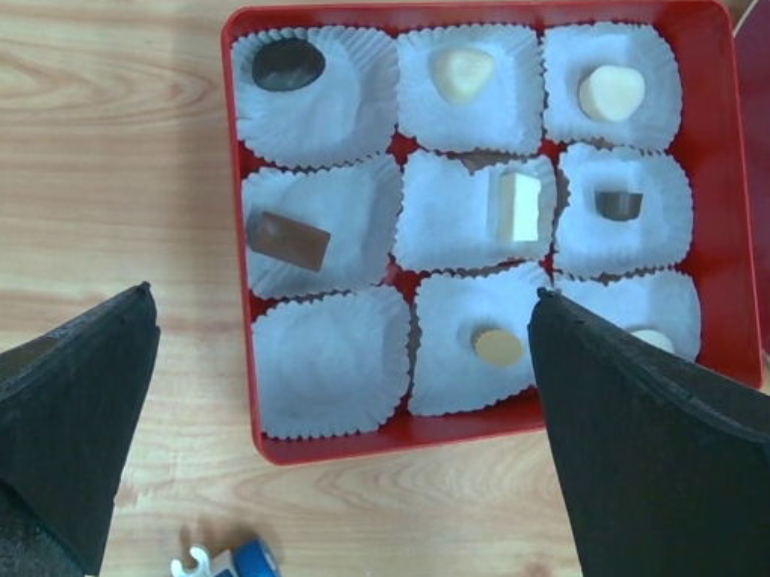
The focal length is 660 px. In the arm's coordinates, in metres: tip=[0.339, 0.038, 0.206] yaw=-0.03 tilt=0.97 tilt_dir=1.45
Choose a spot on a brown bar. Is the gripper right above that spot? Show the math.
Brown bar: at (286, 240)
Where the gripper would land: (292, 286)
Offset right in the picture ~ -0.004 m
Offset up in the picture ~ 0.023 m
Picture right, in the arm's axes = (cos(yaw), sin(yaw)) = (cos(-0.03), sin(-0.03)) = (1.000, -0.030)
Picture up, in the arm's axes = (-sin(yaw), cos(yaw)) = (0.030, 1.000)
Move = offset right * picture right + offset up * picture up = -0.004 * (1.000, -0.030) + 0.023 * (0.030, 1.000) = (-0.003, 0.023) m
New position = tip + move = (0.339, 0.038) + (-0.003, 0.023) = (0.336, 0.061) m
Length of the move = sqrt((-0.003)**2 + 0.023**2) = 0.023 m
Lined up (within 0.02 m)? 0.023 >= 0.02, so no
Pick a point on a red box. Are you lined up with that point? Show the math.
Red box: at (690, 21)
Where the gripper would land: (292, 286)
Offset right in the picture ~ 0.204 m
Offset up in the picture ~ 0.140 m
Picture right, in the arm's axes = (cos(yaw), sin(yaw)) = (cos(-0.03), sin(-0.03)) = (1.000, -0.030)
Picture up, in the arm's axes = (-sin(yaw), cos(yaw)) = (0.030, 1.000)
Move = offset right * picture right + offset up * picture up = 0.204 * (1.000, -0.030) + 0.140 * (0.030, 1.000) = (0.208, 0.134) m
New position = tip + move = (0.339, 0.038) + (0.208, 0.134) = (0.547, 0.172) m
Length of the move = sqrt(0.208**2 + 0.134**2) = 0.247 m
Lined up (within 0.02 m)? 0.247 >= 0.02, so no
